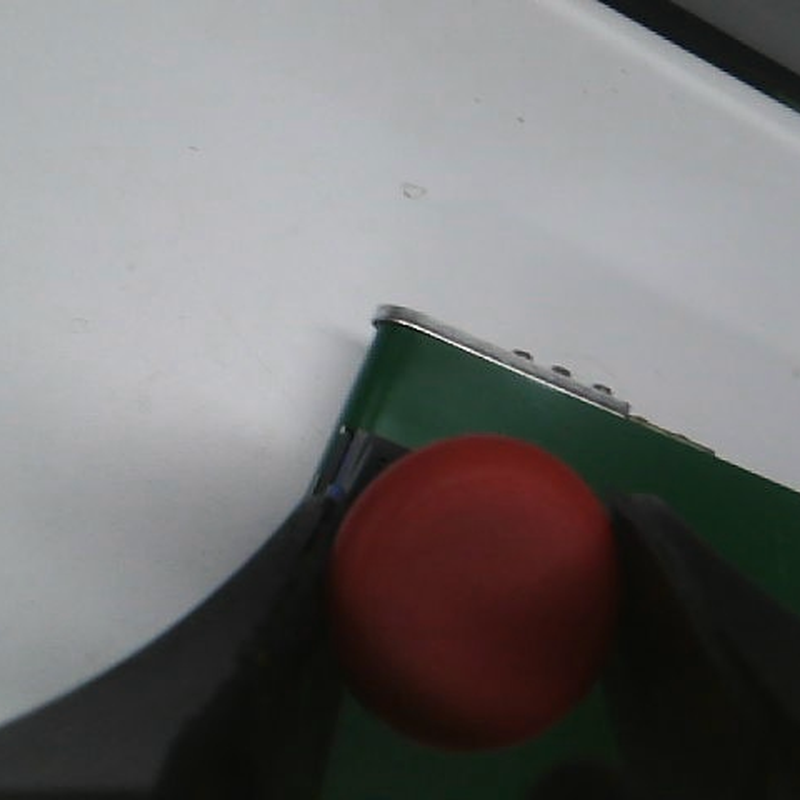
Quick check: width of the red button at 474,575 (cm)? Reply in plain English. Close to 3.7 centimeters.
